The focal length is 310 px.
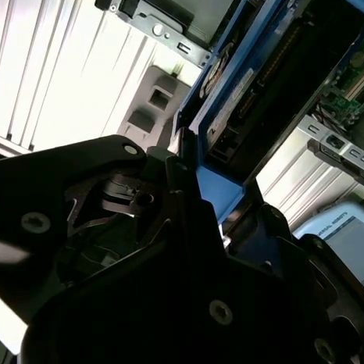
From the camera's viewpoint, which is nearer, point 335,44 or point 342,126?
point 335,44

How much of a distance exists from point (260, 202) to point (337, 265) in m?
0.039

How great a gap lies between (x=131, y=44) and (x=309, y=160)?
0.335 metres

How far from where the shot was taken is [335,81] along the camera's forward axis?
0.413 meters

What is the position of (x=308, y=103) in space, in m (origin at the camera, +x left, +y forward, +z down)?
(-0.051, 0.123, -0.032)

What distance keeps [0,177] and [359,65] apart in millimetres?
457

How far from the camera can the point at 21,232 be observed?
66 millimetres

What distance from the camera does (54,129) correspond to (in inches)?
20.60

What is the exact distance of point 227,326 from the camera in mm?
65

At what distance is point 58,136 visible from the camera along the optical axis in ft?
1.742

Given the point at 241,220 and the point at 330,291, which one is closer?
the point at 330,291

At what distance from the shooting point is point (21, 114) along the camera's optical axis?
51.4 cm

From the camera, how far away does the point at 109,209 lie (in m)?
0.106

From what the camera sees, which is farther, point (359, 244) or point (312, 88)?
point (359, 244)

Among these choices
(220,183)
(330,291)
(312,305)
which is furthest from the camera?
(220,183)

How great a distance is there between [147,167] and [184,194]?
24mm

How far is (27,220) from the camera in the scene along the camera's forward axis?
6.9 centimetres

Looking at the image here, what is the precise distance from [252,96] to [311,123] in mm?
199

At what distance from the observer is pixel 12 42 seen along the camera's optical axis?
45.3 cm

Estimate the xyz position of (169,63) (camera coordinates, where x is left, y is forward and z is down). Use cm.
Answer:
(1.7, 44.8, -17.2)

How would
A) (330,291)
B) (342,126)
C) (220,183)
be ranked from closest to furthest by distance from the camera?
(330,291)
(220,183)
(342,126)

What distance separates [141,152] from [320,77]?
75 mm

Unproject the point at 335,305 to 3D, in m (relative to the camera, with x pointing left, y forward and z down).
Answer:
(-0.053, 0.105, 0.043)
